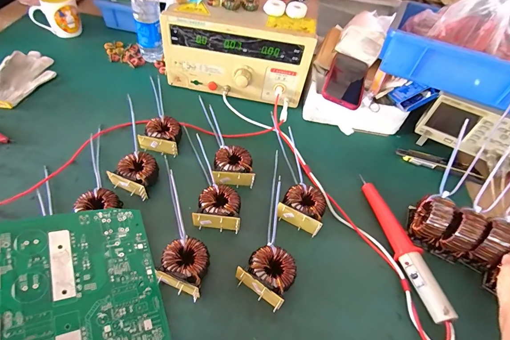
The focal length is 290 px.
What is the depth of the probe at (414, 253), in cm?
46.9
